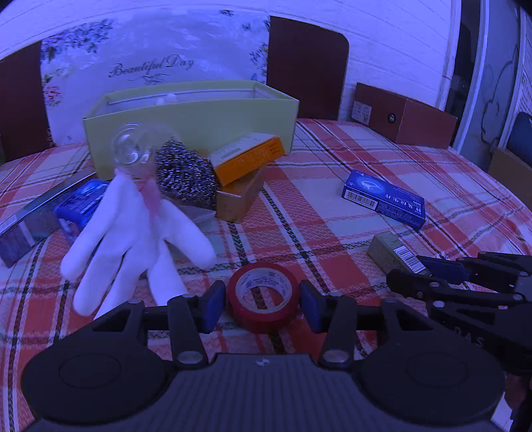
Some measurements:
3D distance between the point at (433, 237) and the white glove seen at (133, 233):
30.2 cm
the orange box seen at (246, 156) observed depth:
20.7 cm
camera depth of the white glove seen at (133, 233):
15.2 cm
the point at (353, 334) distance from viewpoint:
6.9 cm
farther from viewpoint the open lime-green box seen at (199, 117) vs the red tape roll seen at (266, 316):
the open lime-green box
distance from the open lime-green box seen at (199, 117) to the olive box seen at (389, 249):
24.3 cm
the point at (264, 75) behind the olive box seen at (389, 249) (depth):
26.7 cm
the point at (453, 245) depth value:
23.2 cm
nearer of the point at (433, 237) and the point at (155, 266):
the point at (155, 266)
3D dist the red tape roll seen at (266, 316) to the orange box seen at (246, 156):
13.4 cm
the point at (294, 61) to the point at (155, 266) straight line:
50.2 cm
